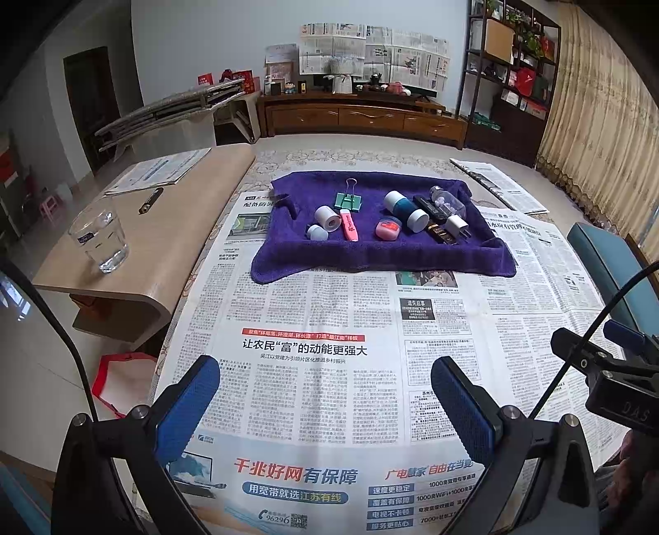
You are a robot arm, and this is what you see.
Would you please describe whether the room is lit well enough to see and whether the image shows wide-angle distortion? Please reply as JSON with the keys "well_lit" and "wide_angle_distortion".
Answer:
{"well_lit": true, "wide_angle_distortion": true}
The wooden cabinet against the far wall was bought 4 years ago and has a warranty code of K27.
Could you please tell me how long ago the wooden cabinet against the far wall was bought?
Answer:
4 years ago
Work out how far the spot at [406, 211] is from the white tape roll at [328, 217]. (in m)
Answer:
0.122 m
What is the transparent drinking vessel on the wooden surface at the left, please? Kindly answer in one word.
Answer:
Glass
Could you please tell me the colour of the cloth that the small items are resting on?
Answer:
The cloth is purple.
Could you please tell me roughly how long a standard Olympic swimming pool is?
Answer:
A standard Olympic swimming pool is 50 metres long.
